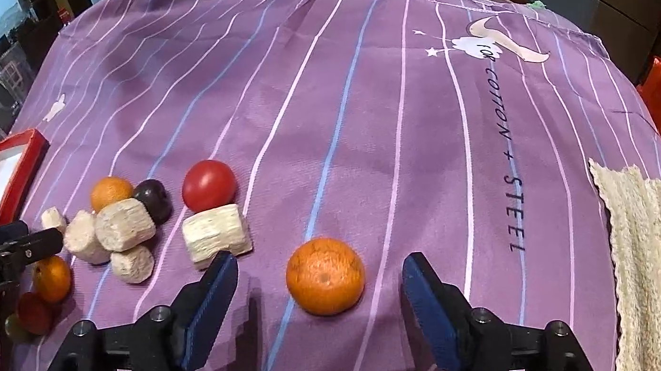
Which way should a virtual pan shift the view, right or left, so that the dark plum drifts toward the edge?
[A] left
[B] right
B
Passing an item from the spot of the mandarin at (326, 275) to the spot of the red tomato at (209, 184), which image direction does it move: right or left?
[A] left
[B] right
A
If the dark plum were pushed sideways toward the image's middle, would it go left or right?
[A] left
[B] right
B
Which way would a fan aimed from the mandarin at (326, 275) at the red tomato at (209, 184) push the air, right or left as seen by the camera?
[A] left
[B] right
A
